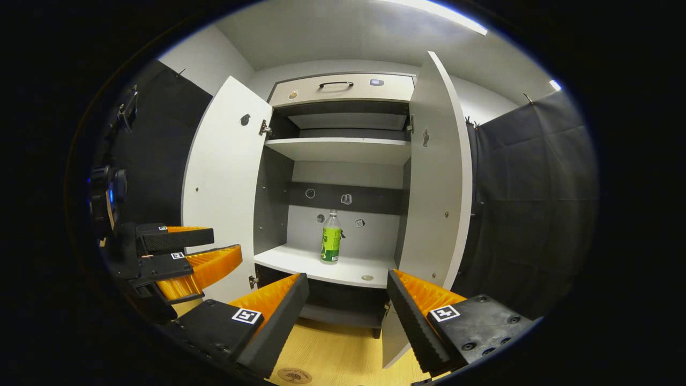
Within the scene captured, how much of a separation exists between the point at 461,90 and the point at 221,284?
212.1cm

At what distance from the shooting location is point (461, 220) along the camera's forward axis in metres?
0.16

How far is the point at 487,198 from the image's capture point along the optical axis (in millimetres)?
792

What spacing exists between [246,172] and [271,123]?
0.776ft

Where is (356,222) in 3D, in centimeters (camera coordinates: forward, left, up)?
(70.7, -5.2, -11.8)

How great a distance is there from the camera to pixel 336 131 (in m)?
0.76

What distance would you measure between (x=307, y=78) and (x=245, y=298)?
71.5 cm

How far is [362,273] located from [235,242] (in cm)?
40.7

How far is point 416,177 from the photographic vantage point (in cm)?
36.6

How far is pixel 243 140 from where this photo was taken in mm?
409

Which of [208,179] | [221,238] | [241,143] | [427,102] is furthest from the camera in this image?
[241,143]

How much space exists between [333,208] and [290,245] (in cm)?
27.5

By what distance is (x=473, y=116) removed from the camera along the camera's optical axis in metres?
0.98

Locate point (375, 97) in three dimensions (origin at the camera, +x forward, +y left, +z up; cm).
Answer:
(43.4, -9.6, 34.2)

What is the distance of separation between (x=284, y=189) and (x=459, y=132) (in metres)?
0.68

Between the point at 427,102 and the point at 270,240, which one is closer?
the point at 427,102

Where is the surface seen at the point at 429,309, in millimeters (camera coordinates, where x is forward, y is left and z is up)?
(71, -50, -75)

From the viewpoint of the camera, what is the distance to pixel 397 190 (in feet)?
2.23

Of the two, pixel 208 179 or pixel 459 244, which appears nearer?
pixel 459 244

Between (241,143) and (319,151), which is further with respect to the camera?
(319,151)

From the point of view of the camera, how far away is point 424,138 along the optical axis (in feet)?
0.98

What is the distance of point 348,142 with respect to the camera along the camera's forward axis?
0.47m

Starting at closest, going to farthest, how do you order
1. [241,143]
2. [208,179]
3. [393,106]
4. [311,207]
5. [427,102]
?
[427,102] < [208,179] < [241,143] < [393,106] < [311,207]
